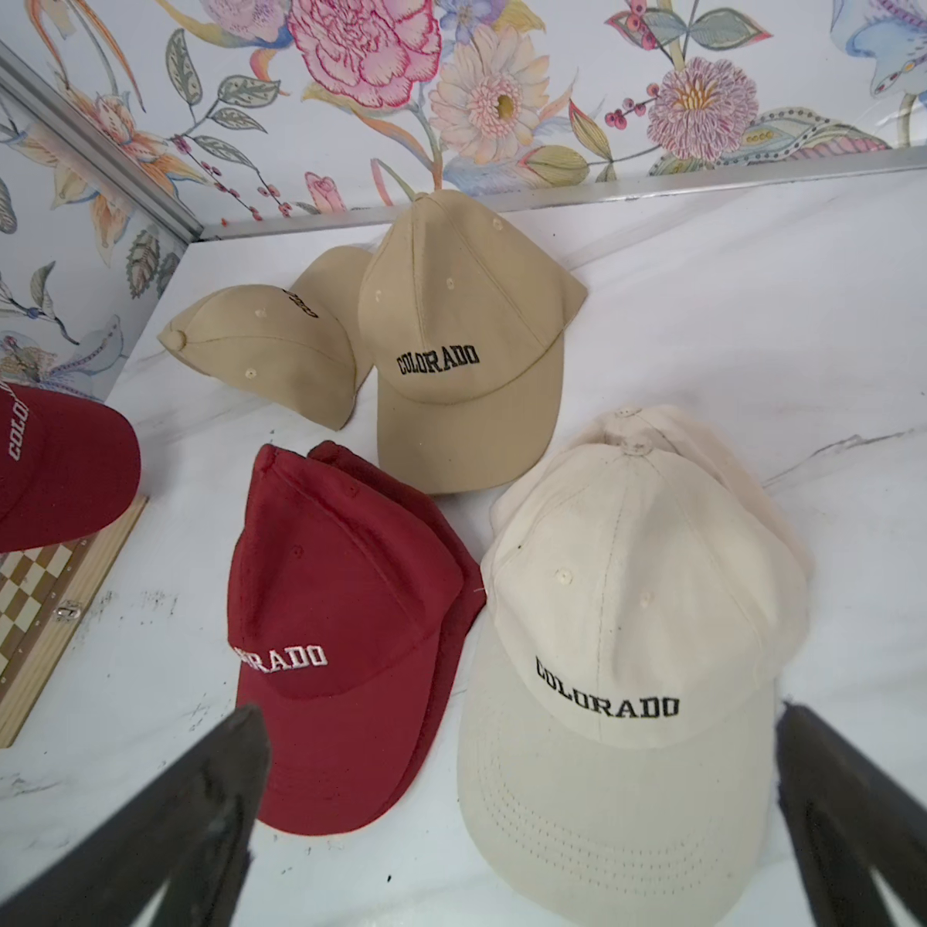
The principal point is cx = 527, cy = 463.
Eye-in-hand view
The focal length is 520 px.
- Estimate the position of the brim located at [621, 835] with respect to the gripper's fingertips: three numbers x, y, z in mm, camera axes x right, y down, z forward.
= (52, 137, 172)
